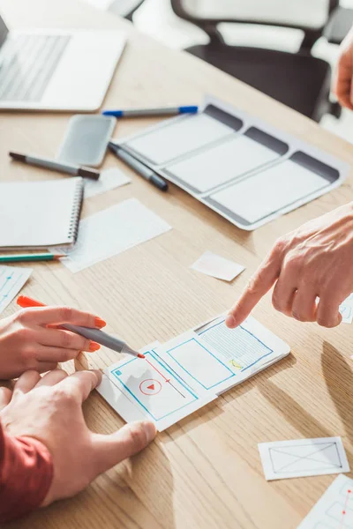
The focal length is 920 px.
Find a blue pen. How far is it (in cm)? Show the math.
Position in the image: (152, 111)
Edges: (103, 114), (198, 109)
Span in the image = √((198 - 103)² + (114 - 109)²) = 95 px
Physical span ≈ 14.0 cm
Depth = focal length · physical span / span in the image = 920 · 14.0 / 95 = 135.6 cm
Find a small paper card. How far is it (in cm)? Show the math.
Position in the image: (303, 458)
Edges: (261, 460), (346, 456)
Span in the image = √((346 - 261)² + (460 - 456)²) = 85 px
Physical span ≈ 8.1 cm
Depth = focal length · physical span / span in the image = 920 · 8.1 / 85 = 87.7 cm
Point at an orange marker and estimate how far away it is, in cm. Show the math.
Position in the image: (87, 331)
Edges: (18, 298), (144, 357)
Span in the image = √((144 - 18)² + (357 - 298)²) = 139 px
Physical span ≈ 14.8 cm
Depth = focal length · physical span / span in the image = 920 · 14.8 / 139 = 98.0 cm
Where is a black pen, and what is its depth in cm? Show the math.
Position in the image: (56, 166)
Edges: (9, 154), (99, 175)
Span in the image = √((99 - 9)² + (175 - 154)²) = 92 px
Physical span ≈ 12.5 cm
Depth = focal length · physical span / span in the image = 920 · 12.5 / 92 = 125.0 cm
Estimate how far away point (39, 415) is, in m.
0.892
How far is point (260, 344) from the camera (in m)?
0.991
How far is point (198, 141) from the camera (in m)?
1.299
